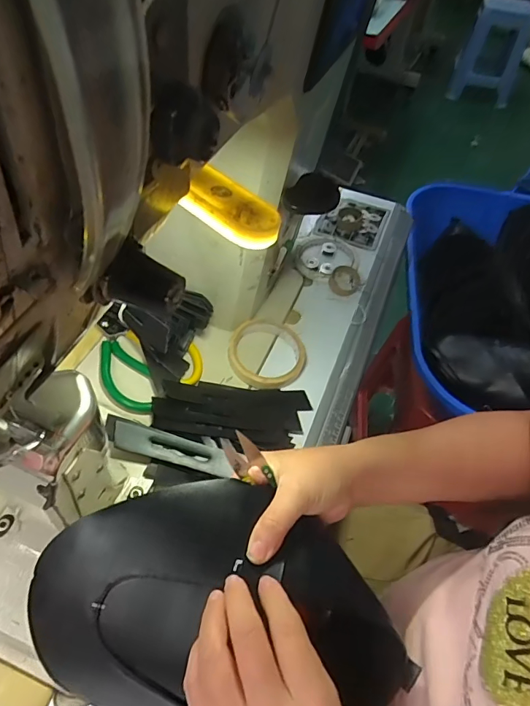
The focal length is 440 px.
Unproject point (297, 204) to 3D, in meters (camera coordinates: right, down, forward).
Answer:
(0.028, -0.126, 0.375)

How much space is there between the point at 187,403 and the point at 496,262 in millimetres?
714

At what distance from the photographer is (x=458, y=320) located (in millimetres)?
737

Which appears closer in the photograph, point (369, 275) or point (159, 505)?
point (159, 505)

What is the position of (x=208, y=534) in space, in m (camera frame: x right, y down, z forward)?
(-0.039, 0.124, 0.301)

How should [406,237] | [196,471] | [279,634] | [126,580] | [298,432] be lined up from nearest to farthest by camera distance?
1. [279,634]
2. [126,580]
3. [196,471]
4. [298,432]
5. [406,237]

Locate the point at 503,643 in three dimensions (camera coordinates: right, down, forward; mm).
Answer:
(132, 161, 244)

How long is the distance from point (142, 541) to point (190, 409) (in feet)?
0.592

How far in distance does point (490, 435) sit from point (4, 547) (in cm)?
42.6

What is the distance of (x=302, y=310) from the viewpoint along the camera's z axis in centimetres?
59.0

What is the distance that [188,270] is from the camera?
479mm

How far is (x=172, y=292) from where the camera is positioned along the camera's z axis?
0.548 ft

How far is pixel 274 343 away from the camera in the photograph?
560 millimetres

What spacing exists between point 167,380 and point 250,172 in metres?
0.226

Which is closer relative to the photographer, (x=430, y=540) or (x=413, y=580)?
(x=413, y=580)

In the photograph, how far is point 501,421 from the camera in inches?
16.17

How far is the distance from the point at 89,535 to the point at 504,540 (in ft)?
0.891

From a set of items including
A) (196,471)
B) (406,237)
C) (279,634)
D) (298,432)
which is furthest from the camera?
(406,237)

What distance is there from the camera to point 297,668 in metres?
0.225

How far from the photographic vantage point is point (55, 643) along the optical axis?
283 millimetres

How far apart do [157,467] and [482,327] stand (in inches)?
22.55

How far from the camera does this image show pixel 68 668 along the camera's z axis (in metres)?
0.286

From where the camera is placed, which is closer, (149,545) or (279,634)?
(279,634)
